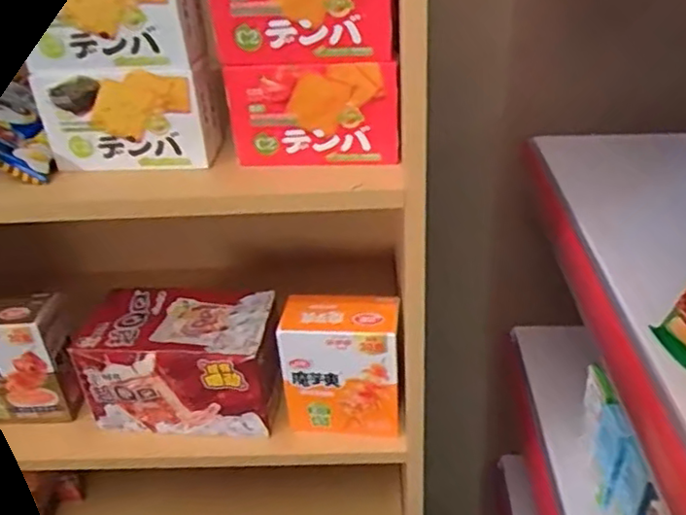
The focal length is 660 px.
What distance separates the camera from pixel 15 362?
73.5cm

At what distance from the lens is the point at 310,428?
28.94 inches

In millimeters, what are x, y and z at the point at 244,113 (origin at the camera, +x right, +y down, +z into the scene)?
(-87, -127, 582)

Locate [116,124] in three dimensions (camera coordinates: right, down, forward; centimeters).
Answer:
(-20.5, -12.0, 59.6)

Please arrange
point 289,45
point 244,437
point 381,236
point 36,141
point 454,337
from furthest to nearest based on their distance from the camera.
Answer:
point 454,337 > point 381,236 > point 244,437 > point 36,141 > point 289,45

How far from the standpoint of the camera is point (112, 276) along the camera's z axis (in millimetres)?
1063

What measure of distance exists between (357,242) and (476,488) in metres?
0.636

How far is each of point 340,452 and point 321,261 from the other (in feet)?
1.165

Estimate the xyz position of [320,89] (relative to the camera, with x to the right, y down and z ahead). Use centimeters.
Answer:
(-1.9, -14.3, 56.2)

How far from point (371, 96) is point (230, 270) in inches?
21.83

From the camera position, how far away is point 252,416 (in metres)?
0.733

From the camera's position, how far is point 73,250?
1.000m

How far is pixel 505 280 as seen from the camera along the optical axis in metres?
1.228

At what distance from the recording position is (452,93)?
1.064 meters

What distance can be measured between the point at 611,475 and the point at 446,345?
0.591m

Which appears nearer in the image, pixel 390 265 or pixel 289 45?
pixel 289 45

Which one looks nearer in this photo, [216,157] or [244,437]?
[216,157]

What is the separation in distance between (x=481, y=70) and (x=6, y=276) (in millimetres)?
819

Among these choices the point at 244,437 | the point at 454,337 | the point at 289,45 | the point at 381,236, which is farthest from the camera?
the point at 454,337

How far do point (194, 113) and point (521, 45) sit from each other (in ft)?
2.047

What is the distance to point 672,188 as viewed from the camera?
775mm

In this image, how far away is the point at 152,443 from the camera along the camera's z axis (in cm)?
75.5
